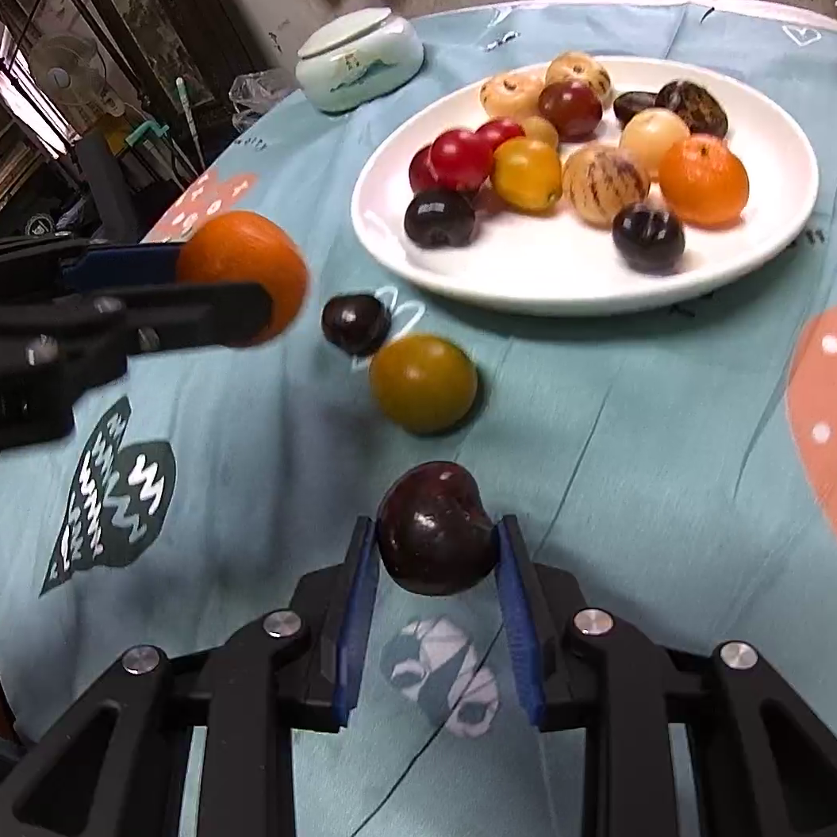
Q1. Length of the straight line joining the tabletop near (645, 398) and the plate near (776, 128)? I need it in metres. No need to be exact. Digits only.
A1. 0.18

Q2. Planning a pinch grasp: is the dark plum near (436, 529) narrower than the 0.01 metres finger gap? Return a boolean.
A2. False

